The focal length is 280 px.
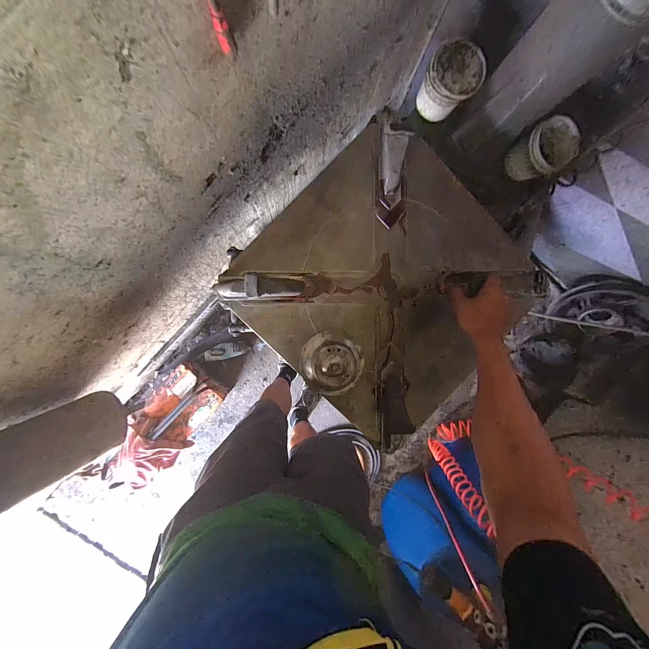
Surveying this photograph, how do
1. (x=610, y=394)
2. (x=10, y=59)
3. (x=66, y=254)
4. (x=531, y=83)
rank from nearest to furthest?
(x=10, y=59)
(x=66, y=254)
(x=531, y=83)
(x=610, y=394)

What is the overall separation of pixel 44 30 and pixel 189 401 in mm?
1042

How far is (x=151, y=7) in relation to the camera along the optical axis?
25.0 cm

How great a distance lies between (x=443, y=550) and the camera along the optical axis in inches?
40.57

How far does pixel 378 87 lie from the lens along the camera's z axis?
0.88 meters

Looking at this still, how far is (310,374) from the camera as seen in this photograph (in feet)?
2.03

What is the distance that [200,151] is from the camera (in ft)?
1.42

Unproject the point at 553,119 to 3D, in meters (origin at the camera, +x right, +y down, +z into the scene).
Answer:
(0.606, -0.544, 0.741)

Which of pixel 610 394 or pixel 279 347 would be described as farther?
pixel 610 394

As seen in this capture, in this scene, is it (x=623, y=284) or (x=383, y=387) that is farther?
(x=623, y=284)

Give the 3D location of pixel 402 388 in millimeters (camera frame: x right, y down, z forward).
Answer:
(178, 146, 641)

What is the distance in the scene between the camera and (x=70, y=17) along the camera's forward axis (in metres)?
0.21

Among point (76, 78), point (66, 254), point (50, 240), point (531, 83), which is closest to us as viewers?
point (76, 78)

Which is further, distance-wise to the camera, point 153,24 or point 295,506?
point 295,506

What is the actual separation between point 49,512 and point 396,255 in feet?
6.22

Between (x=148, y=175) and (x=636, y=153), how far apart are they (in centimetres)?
126.3

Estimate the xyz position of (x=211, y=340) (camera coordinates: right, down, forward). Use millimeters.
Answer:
(-500, 69, 1235)

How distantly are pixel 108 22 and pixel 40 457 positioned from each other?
66.0 cm

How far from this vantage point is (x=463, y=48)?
2.238 ft

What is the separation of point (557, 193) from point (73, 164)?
1.45 meters

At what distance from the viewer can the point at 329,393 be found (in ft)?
2.07

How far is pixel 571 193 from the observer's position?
104.7cm

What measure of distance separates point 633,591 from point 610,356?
0.96 metres
